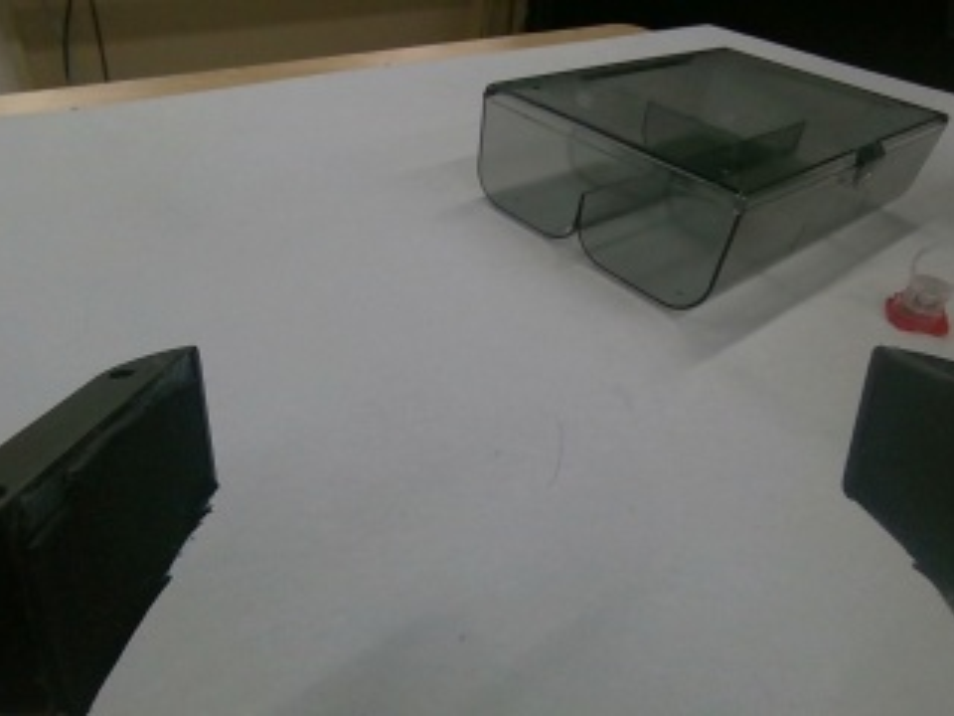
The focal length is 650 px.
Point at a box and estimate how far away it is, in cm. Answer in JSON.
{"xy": [675, 201], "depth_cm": 21.8}
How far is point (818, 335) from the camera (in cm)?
23.5
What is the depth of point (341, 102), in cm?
38.3
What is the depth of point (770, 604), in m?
0.147
